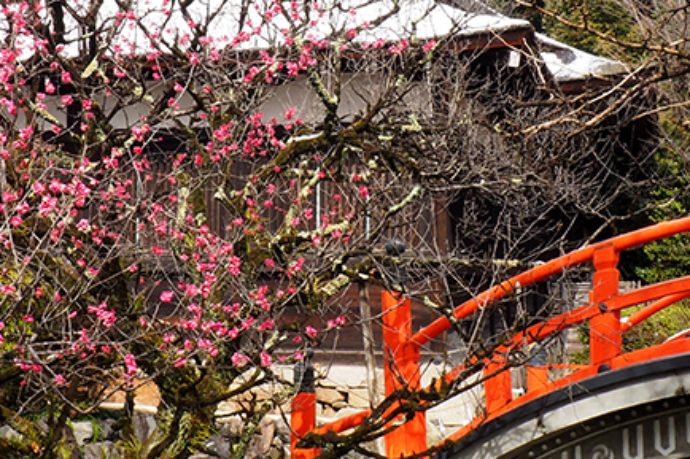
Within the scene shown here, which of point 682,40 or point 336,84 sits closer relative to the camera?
point 682,40

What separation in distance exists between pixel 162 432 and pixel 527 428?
8.41 ft

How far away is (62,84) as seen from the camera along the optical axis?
10183 millimetres

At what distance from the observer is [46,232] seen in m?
7.24

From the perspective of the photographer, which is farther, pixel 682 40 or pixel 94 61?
pixel 94 61

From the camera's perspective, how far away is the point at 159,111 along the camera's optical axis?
8011 millimetres

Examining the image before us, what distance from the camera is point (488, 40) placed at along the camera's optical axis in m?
12.7

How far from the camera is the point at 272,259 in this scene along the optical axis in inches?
323

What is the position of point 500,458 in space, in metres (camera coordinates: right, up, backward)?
(1.09, -1.62, -8.17)

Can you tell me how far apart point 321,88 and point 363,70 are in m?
3.29

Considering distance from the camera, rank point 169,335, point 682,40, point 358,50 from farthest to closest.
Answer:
point 358,50, point 169,335, point 682,40

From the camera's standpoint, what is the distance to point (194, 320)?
7269 mm

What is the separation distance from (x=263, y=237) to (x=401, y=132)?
1.51m

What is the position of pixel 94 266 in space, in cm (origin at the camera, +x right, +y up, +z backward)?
(-162, -24, -719)

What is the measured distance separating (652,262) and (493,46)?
4544mm

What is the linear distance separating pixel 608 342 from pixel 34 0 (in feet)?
15.6

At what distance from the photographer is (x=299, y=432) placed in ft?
27.5

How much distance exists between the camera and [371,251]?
803cm

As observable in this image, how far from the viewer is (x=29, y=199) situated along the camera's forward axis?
7222 mm

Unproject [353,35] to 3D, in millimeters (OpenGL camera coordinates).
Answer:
(76, 1673, -9583)

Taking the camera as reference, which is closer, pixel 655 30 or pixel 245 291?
pixel 655 30

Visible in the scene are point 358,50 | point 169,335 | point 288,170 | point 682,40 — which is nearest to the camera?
point 682,40

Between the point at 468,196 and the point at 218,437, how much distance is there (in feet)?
13.0
